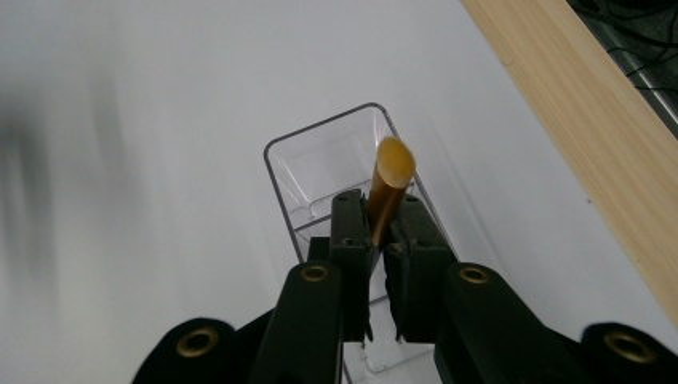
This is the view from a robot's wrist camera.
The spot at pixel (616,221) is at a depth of 26.7 cm.
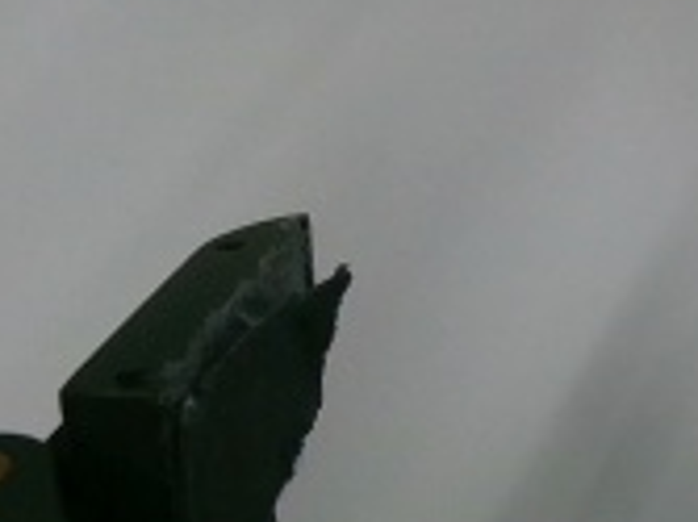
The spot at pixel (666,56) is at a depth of 21.2 cm.
